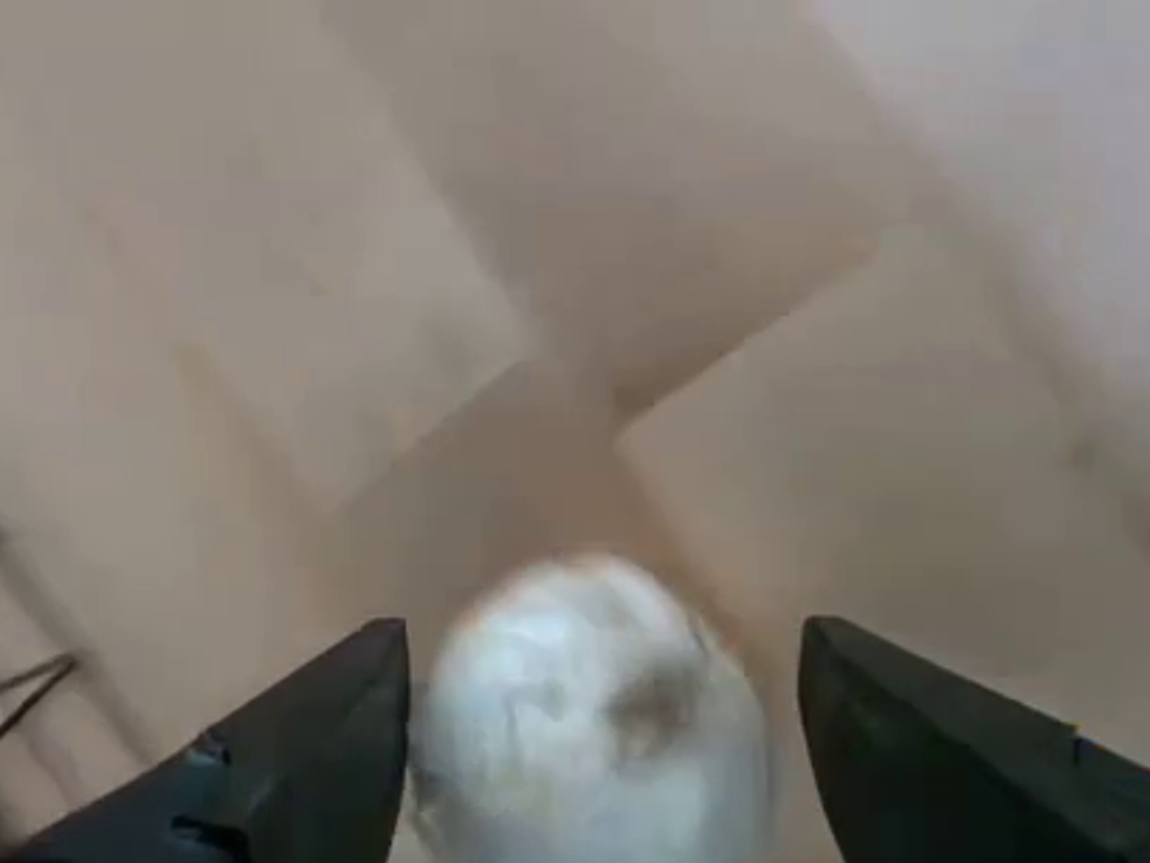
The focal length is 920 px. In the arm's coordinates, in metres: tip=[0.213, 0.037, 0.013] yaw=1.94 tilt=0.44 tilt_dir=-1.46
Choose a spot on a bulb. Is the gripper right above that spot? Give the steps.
Bulb: at (590, 760)
Going straight down, the gripper lands at: (606, 662)
Error right in the image ≈ 0.006 m
Error up in the image ≈ -0.002 m
Image right, in the arm's axes = (cos(yaw), sin(yaw)) = (cos(1.94), sin(1.94)) = (-0.361, 0.933)
Image up, in the arm's axes = (-sin(yaw), cos(yaw)) = (-0.933, -0.361)
Move = error right · image right + error up · image up = 0.006 · (-0.361, 0.933) + (-0.002) · (-0.933, -0.361) = (0.000, 0.006) m
New position = tip + move = (0.213, 0.037) + (0.000, 0.006) = (0.213, 0.043) m
Distance to move = √(0.000² + 0.006²) = 0.006 m
Lined up (within 0.02 m)? 0.006 < 0.02, so yes
